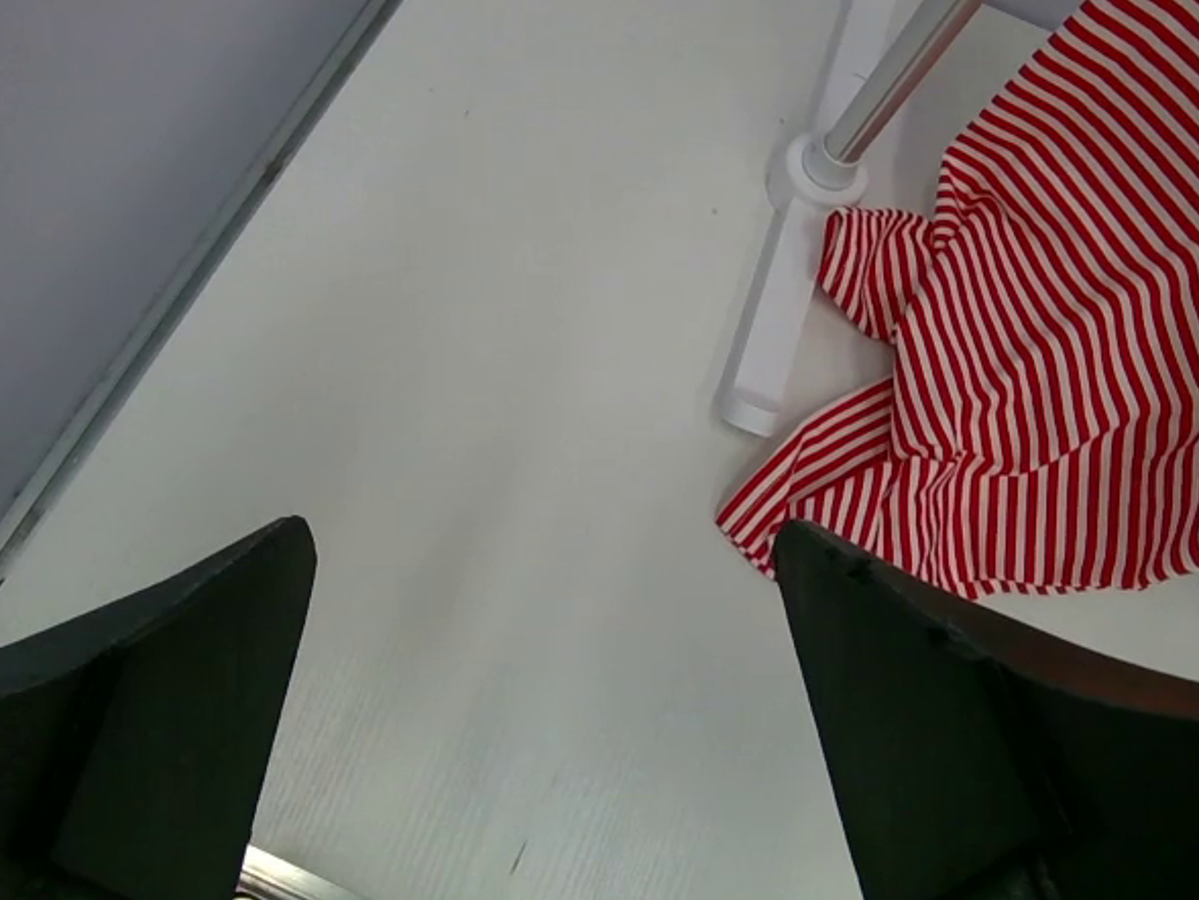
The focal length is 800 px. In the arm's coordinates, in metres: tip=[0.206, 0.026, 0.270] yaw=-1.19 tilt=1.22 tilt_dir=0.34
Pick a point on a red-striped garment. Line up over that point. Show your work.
Red-striped garment: at (1026, 457)
Going straight down, the gripper lands at: (494, 662)
Offset right in the image ≈ 0.276 m
Offset up in the image ≈ 0.106 m
Image right, in the arm's axes = (cos(yaw), sin(yaw)) = (cos(-1.19), sin(-1.19)) = (0.372, -0.928)
Image up, in the arm's axes = (-sin(yaw), cos(yaw)) = (0.928, 0.372)
Move = offset right × image right + offset up × image up = 0.276 × (0.372, -0.928) + 0.106 × (0.928, 0.372) = (0.201, -0.217) m
Goal = tip + move = (0.206, 0.026) + (0.201, -0.217) = (0.407, -0.191) m
Distance to move = √(0.201² + (-0.217)²) = 0.296 m
Lined up to begin with (within 0.02 m)? 0.296 ≥ 0.02, so no
